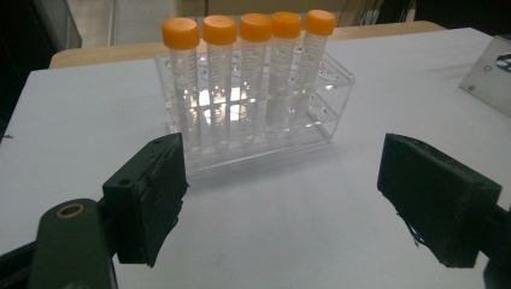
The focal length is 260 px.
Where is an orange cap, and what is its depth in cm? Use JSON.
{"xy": [180, 28], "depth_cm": 14.6}
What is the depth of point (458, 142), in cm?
28.5
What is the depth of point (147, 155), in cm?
7.7
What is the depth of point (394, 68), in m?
0.40
